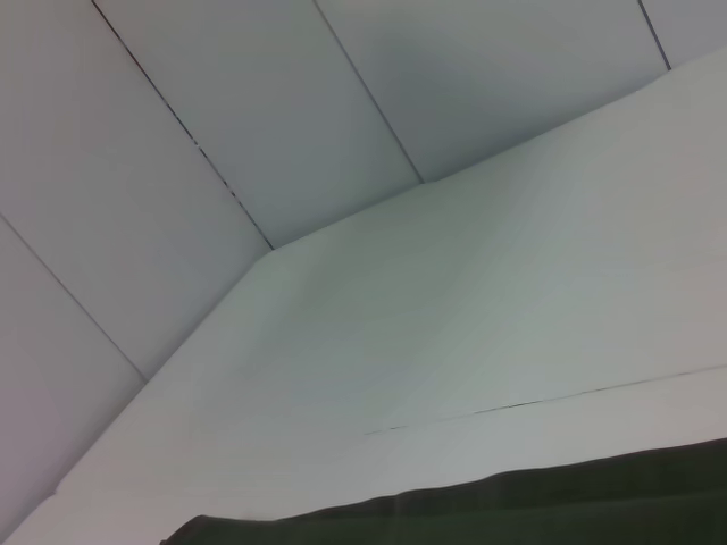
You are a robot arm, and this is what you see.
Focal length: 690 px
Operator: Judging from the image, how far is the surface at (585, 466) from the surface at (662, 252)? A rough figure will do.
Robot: 0.23 meters
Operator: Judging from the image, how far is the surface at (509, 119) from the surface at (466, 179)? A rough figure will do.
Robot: 0.10 meters
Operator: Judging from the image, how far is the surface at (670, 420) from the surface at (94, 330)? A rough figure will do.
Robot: 0.90 meters
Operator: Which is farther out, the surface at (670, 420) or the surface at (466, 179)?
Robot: The surface at (466, 179)
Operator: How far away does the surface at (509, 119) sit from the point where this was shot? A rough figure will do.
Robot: 0.99 meters
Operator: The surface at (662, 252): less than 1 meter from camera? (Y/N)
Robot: Y
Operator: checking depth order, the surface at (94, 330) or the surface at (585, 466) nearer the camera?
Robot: The surface at (585, 466)
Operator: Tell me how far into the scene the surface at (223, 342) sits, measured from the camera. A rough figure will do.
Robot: 1.04 meters
